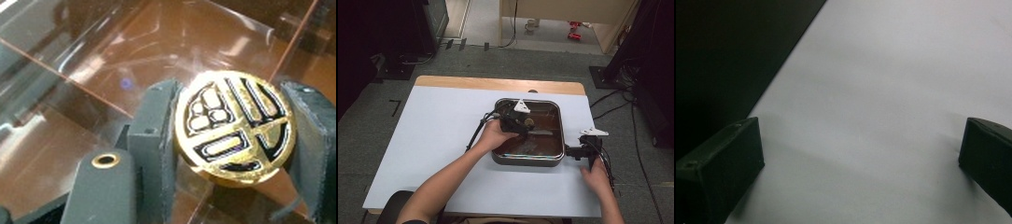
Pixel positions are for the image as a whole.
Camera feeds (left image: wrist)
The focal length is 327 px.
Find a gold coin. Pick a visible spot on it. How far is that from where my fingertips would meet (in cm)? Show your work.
Where the fingertips would meet: pixel (229, 112), depth ≈ 11.4 cm
Gold coin: pixel (233, 133), depth ≈ 8.9 cm
Forward = object depth - fingertip depth = 8.9 - 11.4 = -2.5 cm
Right of the fingertips ≈ -0.1 cm
Down from the fingertips ≈ 0.4 cm
Total distance = √(forward² + right² + down²) = √((-2.5)² + (-0.1)² + 0.4²) = 2.5 cm
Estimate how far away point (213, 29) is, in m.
0.22
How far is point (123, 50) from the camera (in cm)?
20.9
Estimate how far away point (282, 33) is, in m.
0.22
